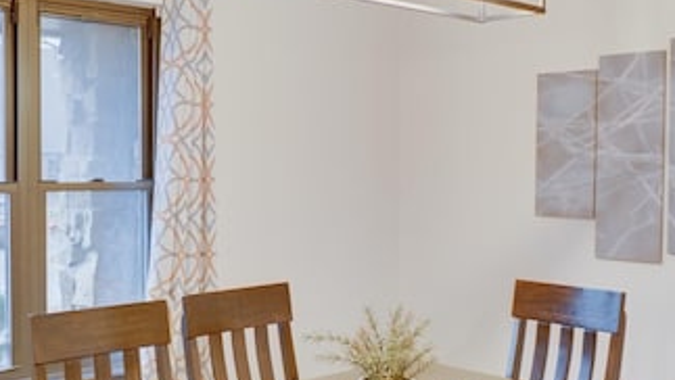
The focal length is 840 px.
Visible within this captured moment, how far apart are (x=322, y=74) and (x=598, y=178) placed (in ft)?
4.62

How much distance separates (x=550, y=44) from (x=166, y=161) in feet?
5.98

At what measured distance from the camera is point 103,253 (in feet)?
11.4

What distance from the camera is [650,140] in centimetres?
354

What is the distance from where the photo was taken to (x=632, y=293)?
3621mm

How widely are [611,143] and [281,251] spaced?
1.57 meters

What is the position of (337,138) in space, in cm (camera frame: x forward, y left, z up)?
(427, 0, 26)

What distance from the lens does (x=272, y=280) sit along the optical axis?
12.9ft

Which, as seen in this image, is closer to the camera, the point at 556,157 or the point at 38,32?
the point at 38,32

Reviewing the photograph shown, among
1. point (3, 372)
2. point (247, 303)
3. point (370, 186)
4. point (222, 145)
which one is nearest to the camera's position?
point (247, 303)

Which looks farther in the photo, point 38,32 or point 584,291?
point 38,32

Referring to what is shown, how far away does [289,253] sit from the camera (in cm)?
405

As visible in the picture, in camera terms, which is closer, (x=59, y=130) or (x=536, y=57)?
(x=59, y=130)

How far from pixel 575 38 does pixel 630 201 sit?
0.77 metres

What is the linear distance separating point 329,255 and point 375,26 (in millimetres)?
1243

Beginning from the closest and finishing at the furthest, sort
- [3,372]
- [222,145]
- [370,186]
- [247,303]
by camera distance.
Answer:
[247,303] → [3,372] → [222,145] → [370,186]

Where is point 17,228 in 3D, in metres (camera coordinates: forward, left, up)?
(3.19, 1.22, -0.15)

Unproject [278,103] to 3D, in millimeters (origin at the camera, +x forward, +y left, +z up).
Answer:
(3986, 279, 412)

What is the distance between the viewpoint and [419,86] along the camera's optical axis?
14.6 feet

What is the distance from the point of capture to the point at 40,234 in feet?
10.7

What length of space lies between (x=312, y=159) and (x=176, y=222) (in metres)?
0.96

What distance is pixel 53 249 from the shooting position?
3320 mm

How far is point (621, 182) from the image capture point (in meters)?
3.63
